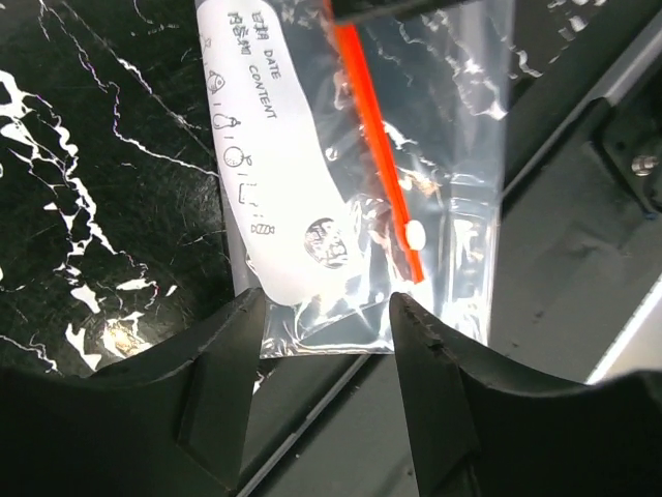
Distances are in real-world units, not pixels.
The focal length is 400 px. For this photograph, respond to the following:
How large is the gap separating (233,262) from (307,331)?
0.169 ft

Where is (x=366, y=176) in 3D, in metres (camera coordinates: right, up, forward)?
(0.018, 0.040, 0.214)

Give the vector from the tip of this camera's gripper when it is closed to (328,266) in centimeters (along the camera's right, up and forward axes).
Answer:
(0.0, 1.2, 5.6)

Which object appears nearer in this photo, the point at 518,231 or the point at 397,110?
the point at 397,110

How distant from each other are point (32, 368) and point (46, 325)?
19 mm

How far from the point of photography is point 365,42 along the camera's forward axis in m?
0.212

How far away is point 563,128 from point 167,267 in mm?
249

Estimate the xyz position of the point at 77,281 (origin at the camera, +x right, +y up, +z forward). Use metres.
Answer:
(-0.113, -0.013, 0.177)

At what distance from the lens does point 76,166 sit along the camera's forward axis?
0.176 metres

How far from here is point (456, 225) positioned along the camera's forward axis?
23.0cm

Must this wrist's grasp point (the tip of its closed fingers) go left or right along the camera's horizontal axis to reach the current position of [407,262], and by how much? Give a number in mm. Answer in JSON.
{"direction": "right", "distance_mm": 43}

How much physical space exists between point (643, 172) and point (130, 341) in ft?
1.037

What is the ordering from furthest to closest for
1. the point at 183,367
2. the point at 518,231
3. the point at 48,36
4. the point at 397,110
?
the point at 518,231 > the point at 397,110 > the point at 48,36 > the point at 183,367

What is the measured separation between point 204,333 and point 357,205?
0.128 m

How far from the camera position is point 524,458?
5.5 cm

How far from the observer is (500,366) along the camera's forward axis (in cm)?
8.3

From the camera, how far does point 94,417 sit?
49 millimetres

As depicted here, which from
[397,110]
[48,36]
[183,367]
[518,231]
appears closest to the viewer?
[183,367]

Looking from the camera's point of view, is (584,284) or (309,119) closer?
(309,119)

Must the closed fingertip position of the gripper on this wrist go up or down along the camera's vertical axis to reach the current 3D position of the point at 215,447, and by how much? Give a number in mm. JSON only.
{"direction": "down", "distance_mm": 26}

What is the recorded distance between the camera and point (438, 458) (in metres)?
0.087

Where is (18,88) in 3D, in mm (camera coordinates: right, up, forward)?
(-133, 69, 169)

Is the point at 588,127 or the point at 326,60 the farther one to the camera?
the point at 588,127

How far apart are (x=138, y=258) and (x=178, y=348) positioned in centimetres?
11.0

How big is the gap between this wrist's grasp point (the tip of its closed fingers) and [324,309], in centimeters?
6.0

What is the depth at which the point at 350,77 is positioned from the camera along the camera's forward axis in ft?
0.680

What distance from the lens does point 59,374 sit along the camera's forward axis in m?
0.176
